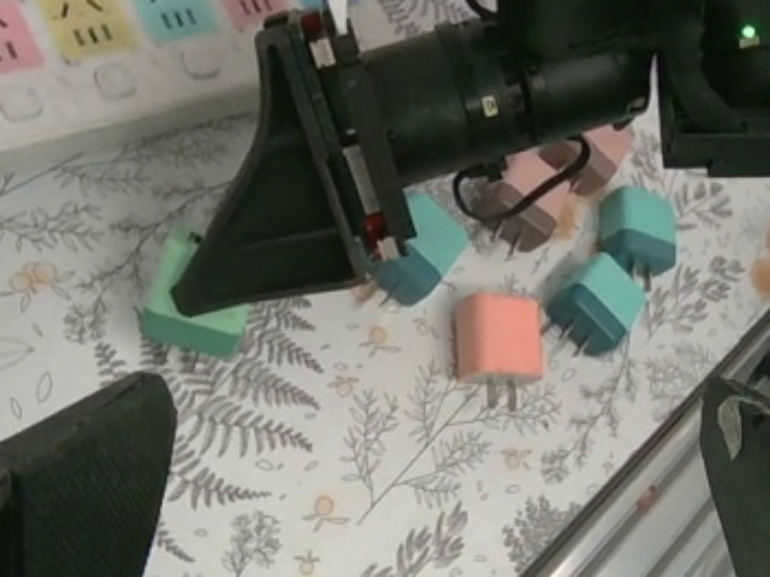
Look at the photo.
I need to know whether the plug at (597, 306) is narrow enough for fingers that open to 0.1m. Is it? yes
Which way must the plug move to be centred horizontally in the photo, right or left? left
